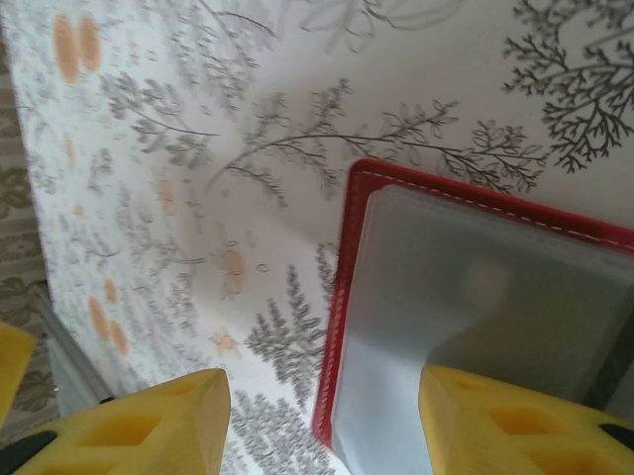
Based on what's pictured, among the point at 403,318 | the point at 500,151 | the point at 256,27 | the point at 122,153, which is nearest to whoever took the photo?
the point at 500,151

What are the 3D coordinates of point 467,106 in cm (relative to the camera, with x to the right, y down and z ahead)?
(3.3, -3.0, 8.7)

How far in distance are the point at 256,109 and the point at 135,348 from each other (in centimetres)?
21.8

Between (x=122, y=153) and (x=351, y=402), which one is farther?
(x=122, y=153)

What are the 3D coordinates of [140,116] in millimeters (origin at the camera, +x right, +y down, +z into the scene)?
(-90, -61, 193)

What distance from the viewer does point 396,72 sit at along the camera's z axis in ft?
0.318

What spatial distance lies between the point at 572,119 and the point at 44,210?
426 millimetres

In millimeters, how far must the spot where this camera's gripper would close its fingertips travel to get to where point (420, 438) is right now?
40

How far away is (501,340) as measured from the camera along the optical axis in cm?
8.7

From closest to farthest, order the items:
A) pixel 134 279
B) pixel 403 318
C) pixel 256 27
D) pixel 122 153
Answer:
1. pixel 403 318
2. pixel 256 27
3. pixel 122 153
4. pixel 134 279

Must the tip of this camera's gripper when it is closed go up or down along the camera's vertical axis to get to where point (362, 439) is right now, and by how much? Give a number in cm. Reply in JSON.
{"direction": "down", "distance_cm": 3.4}

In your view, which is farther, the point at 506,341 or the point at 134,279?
the point at 134,279

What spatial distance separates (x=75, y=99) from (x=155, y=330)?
6.20 inches

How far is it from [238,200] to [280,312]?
4.7cm

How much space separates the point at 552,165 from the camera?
0.079 metres

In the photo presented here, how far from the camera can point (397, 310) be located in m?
0.106

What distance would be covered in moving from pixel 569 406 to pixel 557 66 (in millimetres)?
64

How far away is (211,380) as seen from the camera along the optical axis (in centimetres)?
8.2

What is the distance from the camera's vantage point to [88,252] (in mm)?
298

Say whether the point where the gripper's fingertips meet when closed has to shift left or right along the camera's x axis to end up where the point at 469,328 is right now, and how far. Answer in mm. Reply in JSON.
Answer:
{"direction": "right", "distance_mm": 34}

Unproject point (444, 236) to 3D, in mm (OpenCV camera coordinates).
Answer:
(29, 0, 92)

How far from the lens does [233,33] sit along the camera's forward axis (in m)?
0.134

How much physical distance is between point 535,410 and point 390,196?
5.6 centimetres

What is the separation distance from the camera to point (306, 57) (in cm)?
11.5

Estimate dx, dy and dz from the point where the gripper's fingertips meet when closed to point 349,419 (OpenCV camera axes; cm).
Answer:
(0.9, 2.8, 4.0)

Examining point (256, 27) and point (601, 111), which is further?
point (256, 27)

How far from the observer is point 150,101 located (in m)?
0.184
